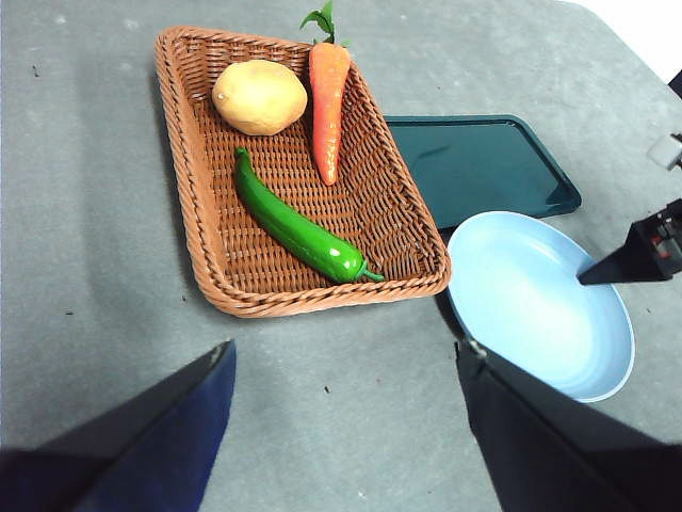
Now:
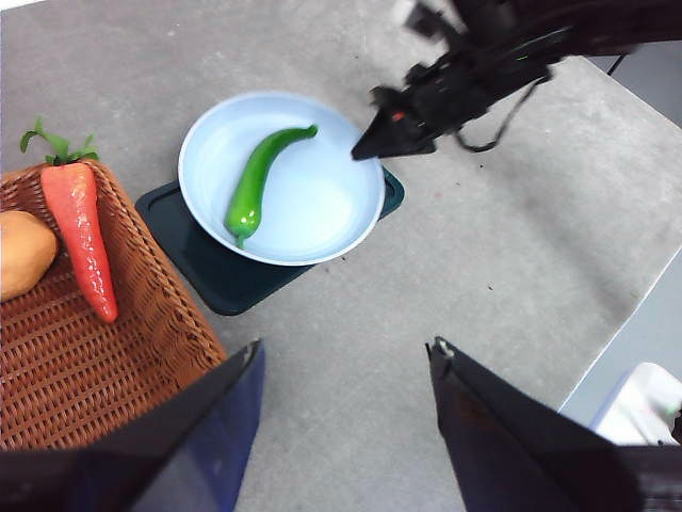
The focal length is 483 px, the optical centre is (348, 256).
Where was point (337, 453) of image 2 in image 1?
hidden
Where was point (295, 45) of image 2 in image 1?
[500, 62]
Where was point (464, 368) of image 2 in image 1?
on the gripper
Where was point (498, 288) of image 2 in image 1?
[658, 310]
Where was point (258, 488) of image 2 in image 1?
[420, 369]
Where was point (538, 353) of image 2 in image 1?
out of view
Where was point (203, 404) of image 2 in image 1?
on the gripper
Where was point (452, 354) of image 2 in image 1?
on the gripper
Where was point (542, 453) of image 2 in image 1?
on the gripper
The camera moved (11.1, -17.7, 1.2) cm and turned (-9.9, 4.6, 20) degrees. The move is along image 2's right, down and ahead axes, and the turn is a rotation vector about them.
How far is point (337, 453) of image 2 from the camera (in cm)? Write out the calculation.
Same point in image 1: hidden, so can't triangulate
Estimated depth ≈ 40.3 cm
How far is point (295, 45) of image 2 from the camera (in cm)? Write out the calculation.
Same point in image 1: (500, 62)
Lens distortion: small
Without the rotation = (500, 62) rotated by (9.9, -4.6, -20) degrees = (376, -76)
Parallax in y = -76 − 45 = -121 px
Pixels from centre = -76 − 256 = -332 px
Depth = (focal length × move down − pixels from centre × move ahead) ÷ parallax = (483 × (-17.7) − (-332) × 1.2) ÷ (-121) = (-8549.1 − (-398.4)) ÷ (-121) = -8150.7 ÷ (-121) = 67.4 cm
